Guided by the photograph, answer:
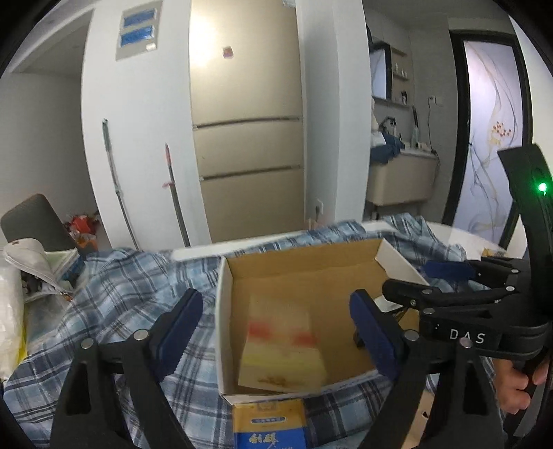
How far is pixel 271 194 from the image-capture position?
1.068 metres

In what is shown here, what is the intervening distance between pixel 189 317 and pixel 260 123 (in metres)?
0.967

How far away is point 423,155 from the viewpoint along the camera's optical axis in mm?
1264

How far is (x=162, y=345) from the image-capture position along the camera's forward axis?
0.061 metres

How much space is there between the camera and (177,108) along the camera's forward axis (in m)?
1.126

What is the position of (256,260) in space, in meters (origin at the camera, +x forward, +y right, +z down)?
(0.283, -0.026, 0.037)

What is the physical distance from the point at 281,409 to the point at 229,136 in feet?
3.198

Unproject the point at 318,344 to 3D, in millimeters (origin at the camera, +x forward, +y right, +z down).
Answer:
(200, 45, 117)

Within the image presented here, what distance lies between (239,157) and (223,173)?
0.340ft

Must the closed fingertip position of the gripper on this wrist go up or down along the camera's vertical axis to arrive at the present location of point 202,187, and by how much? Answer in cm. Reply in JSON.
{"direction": "up", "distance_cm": 25.3}

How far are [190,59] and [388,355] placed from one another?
1.089 meters

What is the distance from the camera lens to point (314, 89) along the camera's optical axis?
3.974 feet

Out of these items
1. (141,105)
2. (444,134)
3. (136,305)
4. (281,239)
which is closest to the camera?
(136,305)

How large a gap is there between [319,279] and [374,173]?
1.286 metres

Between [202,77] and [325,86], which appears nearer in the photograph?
[202,77]

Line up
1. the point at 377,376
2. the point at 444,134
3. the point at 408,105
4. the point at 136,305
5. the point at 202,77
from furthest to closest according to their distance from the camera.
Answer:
1. the point at 408,105
2. the point at 444,134
3. the point at 202,77
4. the point at 136,305
5. the point at 377,376

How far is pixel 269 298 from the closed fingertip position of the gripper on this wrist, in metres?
0.139

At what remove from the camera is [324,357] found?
0.185 metres

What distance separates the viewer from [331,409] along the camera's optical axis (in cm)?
13.2

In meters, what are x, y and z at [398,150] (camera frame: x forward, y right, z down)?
(1.165, 0.809, -0.549)

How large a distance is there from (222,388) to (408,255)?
32.8 centimetres

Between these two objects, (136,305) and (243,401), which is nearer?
(243,401)

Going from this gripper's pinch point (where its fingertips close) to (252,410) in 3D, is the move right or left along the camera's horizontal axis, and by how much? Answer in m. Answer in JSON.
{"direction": "left", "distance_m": 0.019}

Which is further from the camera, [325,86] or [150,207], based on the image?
[150,207]

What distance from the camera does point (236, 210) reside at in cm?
105.9

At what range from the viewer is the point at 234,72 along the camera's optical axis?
0.736 m

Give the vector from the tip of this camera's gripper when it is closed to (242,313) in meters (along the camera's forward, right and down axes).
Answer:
(0.108, -0.040, 0.061)
